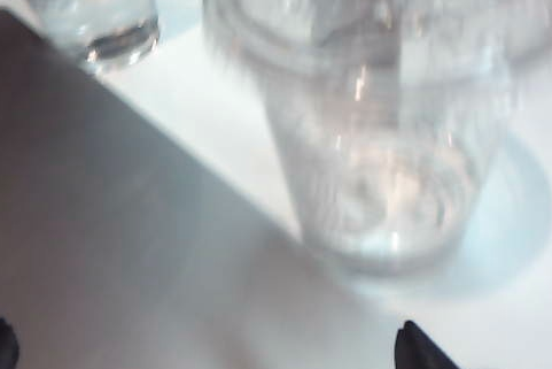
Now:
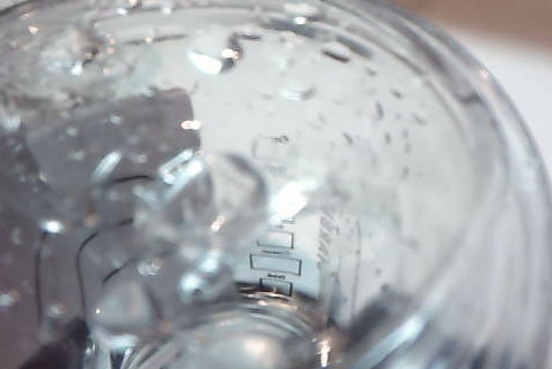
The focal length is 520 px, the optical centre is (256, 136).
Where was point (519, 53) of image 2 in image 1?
out of view
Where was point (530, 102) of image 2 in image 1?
out of view
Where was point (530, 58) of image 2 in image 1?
out of view
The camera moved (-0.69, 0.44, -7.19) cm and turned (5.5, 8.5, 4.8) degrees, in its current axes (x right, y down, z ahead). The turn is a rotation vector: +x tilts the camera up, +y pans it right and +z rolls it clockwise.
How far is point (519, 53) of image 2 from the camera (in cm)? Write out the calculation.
In image 1: out of view, so can't triangulate
Depth ≈ 37.9 cm
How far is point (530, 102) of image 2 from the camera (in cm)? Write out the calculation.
In image 1: out of view, so can't triangulate
Depth ≈ 33.5 cm
